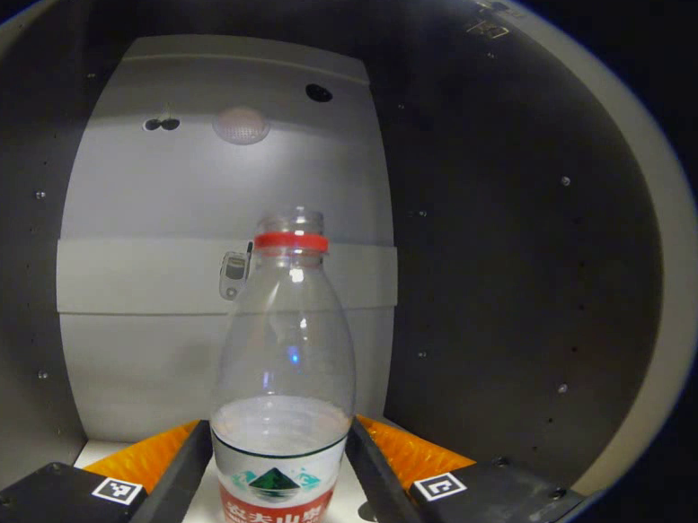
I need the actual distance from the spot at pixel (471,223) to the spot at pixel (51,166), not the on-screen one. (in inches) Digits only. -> 15.2
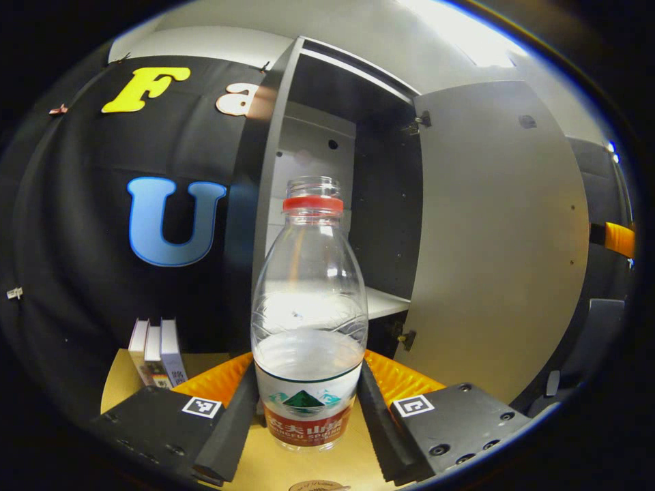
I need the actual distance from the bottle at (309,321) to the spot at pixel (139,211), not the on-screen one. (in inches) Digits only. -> 26.2
